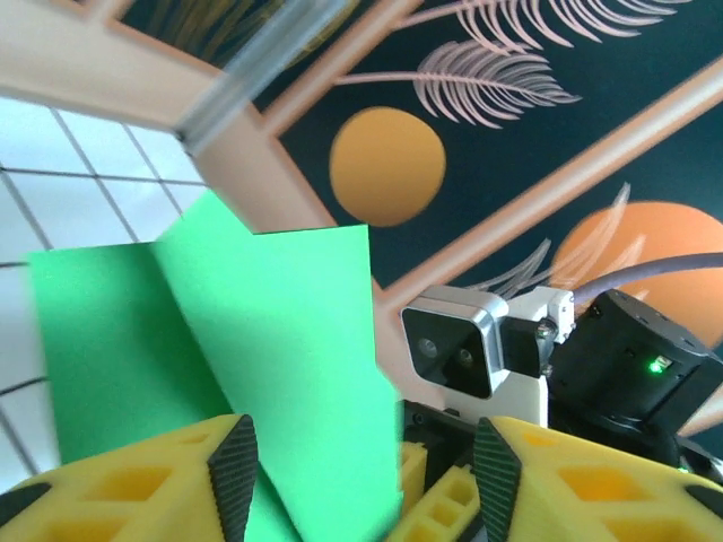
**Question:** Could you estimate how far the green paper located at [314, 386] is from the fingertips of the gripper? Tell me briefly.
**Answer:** The separation between the fingertips and the green paper located at [314, 386] measures 36 mm.

